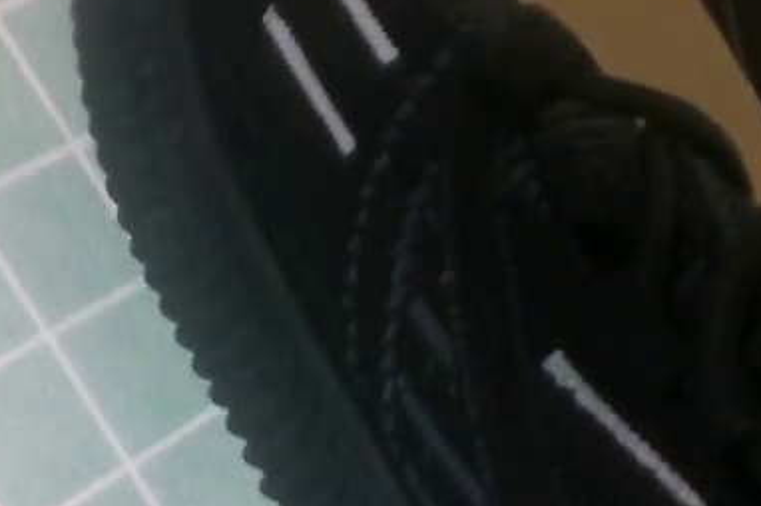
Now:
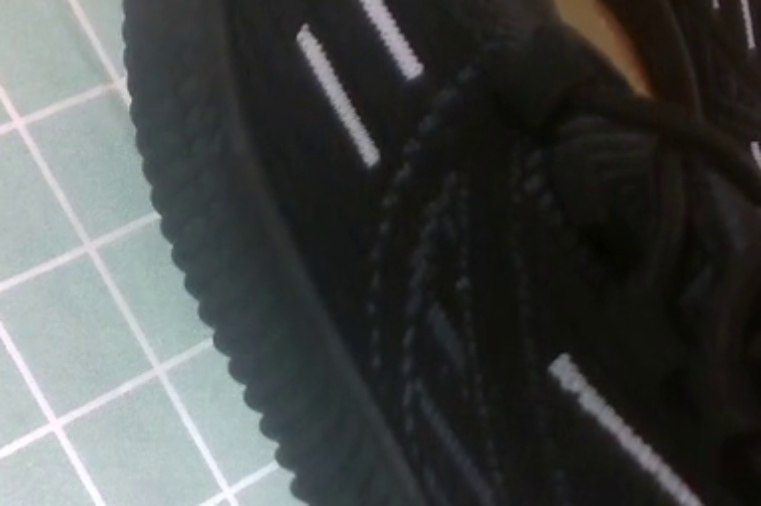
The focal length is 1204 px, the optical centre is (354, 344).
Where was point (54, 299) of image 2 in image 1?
[38, 203]
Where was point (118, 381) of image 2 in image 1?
[110, 287]
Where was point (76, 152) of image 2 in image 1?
[54, 42]
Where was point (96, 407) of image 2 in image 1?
[88, 315]
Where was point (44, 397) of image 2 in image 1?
[34, 306]
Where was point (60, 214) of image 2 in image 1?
[40, 110]
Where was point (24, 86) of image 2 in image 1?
out of view
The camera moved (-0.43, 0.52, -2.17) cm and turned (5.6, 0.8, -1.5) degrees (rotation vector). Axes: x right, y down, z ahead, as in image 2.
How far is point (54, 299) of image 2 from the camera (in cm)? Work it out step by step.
In image 1: (38, 203)
Lens distortion: small
With the camera's turn undone = (38, 203) rotated by (-5.6, -0.8, 1.5) degrees = (24, 313)
Disparity in x = 24 - 54 = -30 px
Pixels from centre = 24 - 354 = -330 px
Depth = (focal length * move right - pixels from centre * move ahead) / disparity = (1204 * (-0.43) - (-330) * (-2.17)) / (-30) = (-517.72 - 716.1) / (-30) = -1233.82 / (-30) = 41.1 cm
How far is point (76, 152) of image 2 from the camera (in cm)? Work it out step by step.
In image 1: (54, 42)
Lens distortion: small
With the camera's turn undone = (54, 42) rotated by (-5.6, -0.8, 1.5) degrees = (49, 156)
Disparity in x = 49 - 76 = -27 px
Pixels from centre = 49 - 354 = -305 px
Depth = (focal length * move right - pixels from centre * move ahead) / disparity = (1204 * (-0.43) - (-305) * (-2.17)) / (-27) = (-517.72 - 661.85) / (-27) = -1179.57 / (-27) = 43.7 cm
